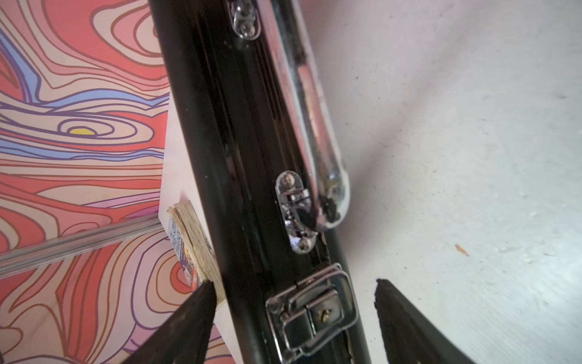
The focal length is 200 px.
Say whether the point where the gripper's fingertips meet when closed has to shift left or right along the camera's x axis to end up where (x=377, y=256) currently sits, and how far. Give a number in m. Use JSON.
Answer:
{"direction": "right", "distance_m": 0.078}

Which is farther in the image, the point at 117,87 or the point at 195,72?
the point at 117,87

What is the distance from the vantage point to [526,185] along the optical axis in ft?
0.40

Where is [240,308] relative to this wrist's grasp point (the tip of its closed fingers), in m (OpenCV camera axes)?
(-0.022, 0.002, -0.007)

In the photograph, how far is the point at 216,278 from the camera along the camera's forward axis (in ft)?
1.19

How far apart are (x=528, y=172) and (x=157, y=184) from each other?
0.68m

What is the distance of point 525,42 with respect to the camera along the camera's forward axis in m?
0.11

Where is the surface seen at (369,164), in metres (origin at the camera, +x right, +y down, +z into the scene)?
(0.068, -0.012, 0.178)

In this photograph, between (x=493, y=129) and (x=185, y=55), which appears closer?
(x=185, y=55)

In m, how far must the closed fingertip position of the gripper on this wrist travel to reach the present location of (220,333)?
0.45

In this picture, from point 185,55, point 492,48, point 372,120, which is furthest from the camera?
point 372,120

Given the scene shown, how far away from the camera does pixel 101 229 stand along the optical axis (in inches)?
20.45

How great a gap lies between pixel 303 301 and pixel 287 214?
0.118ft

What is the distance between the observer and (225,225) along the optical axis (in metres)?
0.09

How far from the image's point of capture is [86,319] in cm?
40.8

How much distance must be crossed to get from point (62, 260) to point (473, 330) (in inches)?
28.79

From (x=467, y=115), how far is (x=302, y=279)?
0.468ft

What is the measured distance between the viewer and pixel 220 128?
0.09 metres

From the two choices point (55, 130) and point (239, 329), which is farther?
point (55, 130)

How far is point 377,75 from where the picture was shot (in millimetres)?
163

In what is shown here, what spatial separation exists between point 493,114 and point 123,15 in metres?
0.50

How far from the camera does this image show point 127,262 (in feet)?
1.69

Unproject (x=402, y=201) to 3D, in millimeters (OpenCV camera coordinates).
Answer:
(90, 17, 166)

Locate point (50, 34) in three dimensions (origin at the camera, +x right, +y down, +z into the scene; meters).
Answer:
(-0.356, -0.199, 0.299)

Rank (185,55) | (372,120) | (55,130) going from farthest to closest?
(55,130) > (372,120) > (185,55)

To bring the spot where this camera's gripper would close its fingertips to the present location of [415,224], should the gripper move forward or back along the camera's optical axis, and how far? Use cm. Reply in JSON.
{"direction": "forward", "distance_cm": 6.7}

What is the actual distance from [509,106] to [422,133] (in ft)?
0.15
